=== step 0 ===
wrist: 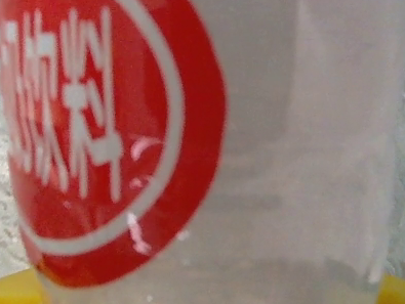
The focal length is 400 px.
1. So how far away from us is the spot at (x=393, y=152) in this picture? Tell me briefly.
Close to 9.8 centimetres.
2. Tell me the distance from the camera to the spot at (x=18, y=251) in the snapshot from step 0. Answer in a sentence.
The camera is 10.7 centimetres from the spot at (x=18, y=251) in the snapshot from step 0.
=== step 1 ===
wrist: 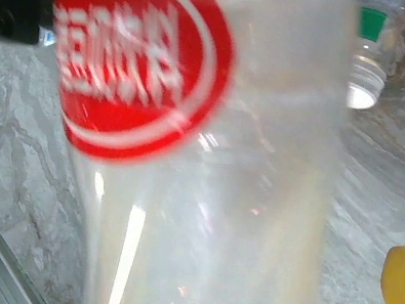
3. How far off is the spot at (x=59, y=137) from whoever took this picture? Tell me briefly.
36.5 centimetres from the camera.
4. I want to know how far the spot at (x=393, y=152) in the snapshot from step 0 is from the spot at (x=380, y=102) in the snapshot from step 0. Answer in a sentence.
My estimate is 1.3 centimetres.
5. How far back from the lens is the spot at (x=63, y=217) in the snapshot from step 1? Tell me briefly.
Looks like 33.7 centimetres.
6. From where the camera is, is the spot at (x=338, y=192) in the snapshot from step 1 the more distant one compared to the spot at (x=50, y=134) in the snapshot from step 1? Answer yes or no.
No.
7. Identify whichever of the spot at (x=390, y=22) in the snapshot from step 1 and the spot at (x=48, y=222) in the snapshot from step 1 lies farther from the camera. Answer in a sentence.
The spot at (x=48, y=222) in the snapshot from step 1 is farther.
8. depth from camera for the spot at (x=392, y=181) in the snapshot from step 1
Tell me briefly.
24.2 centimetres, roughly.
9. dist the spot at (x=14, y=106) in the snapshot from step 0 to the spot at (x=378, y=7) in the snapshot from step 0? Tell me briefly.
~8.3 centimetres
